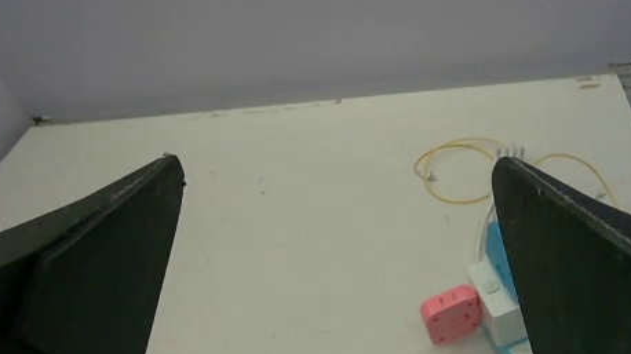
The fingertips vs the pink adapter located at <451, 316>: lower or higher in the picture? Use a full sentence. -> The fingertips are higher in the picture.
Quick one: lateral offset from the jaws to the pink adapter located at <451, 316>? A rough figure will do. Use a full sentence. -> Centering the tool tip on the pink adapter located at <451, 316> calls for a sideways translation of 11 cm to the right.
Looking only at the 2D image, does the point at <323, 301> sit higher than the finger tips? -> No.
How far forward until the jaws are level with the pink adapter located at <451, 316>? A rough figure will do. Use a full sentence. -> The forward offset of the pink adapter located at <451, 316> from the gripper's fingertips along the tool axis is 9 cm.
